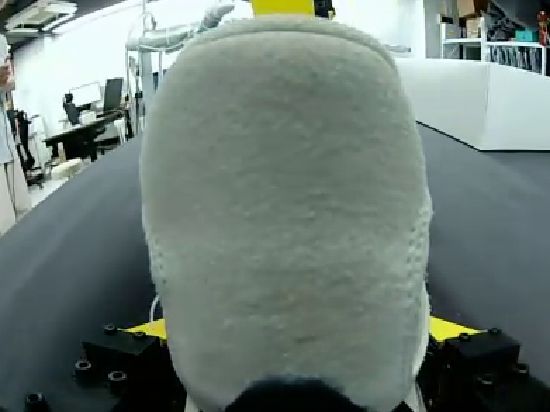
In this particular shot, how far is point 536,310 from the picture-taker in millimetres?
109

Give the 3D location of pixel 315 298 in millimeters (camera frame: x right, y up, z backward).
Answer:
(8, -18, -54)

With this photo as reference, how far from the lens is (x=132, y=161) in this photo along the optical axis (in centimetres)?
46.3

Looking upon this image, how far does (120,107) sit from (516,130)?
2.33 metres

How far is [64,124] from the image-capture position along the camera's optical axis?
4.07 meters

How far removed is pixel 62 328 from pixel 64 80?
5823 millimetres

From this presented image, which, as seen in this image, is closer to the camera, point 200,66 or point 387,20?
point 200,66

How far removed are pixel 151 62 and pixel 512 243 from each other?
7.144 ft

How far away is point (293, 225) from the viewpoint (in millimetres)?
55

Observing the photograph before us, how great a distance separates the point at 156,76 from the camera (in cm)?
192.0

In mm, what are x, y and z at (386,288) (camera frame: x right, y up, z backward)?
(23, -17, -57)

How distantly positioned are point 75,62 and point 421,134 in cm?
566.4

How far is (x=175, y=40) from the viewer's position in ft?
5.03

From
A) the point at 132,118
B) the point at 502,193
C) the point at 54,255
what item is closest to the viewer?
the point at 54,255

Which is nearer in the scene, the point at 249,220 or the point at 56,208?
the point at 249,220

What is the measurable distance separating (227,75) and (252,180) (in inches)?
0.90

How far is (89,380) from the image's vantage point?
5.7 cm

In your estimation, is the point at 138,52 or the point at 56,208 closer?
the point at 56,208

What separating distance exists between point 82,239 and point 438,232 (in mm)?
303

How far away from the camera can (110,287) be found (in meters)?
0.17

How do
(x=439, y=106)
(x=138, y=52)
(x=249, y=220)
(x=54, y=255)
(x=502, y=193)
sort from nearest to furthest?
(x=249, y=220) → (x=54, y=255) → (x=502, y=193) → (x=439, y=106) → (x=138, y=52)

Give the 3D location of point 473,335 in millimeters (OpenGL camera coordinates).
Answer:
(58, -39, -67)

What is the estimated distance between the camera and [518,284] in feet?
0.43
